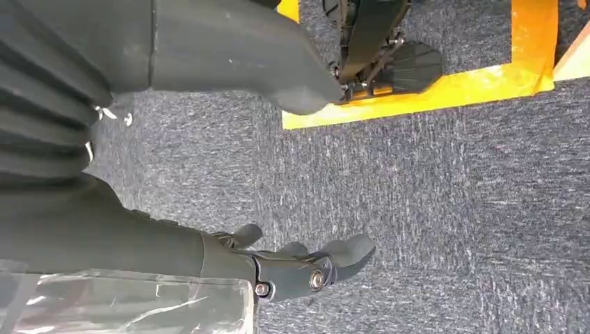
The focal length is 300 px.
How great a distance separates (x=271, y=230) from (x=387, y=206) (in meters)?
0.29

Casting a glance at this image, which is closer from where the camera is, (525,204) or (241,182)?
(525,204)

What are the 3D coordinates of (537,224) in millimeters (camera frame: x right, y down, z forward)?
(391, 89, 481)

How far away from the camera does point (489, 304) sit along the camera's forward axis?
51.7 cm

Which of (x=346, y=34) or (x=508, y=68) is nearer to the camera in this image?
(x=346, y=34)

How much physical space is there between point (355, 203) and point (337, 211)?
0.149ft

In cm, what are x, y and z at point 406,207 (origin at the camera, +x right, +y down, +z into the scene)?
(21.7, 7.5, 58.5)

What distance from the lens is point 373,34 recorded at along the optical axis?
0.35 meters

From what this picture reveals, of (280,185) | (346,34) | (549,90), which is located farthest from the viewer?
(280,185)

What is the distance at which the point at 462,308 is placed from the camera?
1.764 ft

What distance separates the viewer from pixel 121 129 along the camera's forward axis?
3.478 feet

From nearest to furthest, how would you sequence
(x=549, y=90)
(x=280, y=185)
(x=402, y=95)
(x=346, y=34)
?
1. (x=346, y=34)
2. (x=549, y=90)
3. (x=402, y=95)
4. (x=280, y=185)

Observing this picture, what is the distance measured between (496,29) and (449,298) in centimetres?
47.9

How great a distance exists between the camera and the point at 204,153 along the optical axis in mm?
858

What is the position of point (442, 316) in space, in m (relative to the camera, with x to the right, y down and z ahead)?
(0.273, 0.275, 0.555)

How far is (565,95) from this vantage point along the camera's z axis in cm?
46.1

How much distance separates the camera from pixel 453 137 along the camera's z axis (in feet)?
1.77

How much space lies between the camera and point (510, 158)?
1.633 feet

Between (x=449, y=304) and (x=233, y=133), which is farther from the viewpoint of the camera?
(x=233, y=133)

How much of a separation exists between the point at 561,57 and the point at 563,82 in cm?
4.0

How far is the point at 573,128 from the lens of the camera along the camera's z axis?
457mm

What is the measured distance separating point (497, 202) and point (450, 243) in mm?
106

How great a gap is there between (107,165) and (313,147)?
2.787 feet
